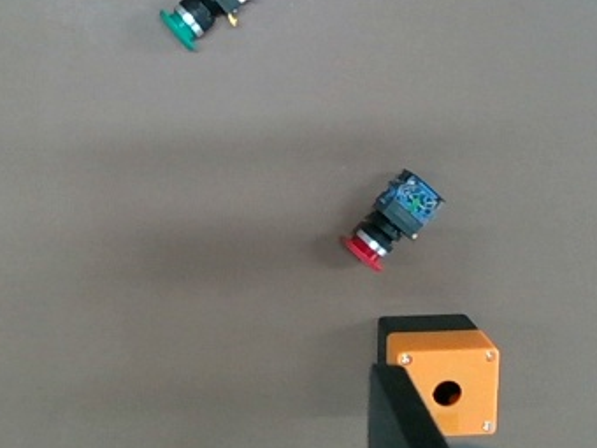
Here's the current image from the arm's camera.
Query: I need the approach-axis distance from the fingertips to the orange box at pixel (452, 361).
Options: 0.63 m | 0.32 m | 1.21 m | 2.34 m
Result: 0.32 m
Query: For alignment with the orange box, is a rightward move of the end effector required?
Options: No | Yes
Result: Yes
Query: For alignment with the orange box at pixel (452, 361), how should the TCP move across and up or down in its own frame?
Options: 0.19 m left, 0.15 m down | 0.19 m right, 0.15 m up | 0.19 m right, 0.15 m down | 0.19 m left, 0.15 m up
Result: 0.19 m right, 0.15 m down
